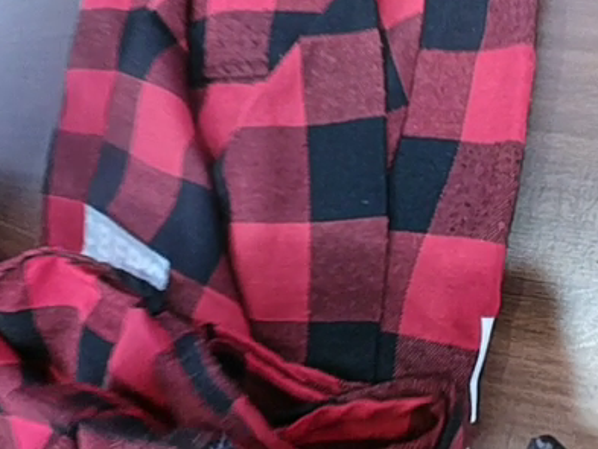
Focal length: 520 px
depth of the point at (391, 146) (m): 0.193
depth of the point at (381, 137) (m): 0.192
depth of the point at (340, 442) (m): 0.162
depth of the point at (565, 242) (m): 0.164
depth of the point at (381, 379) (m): 0.178
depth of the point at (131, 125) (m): 0.240
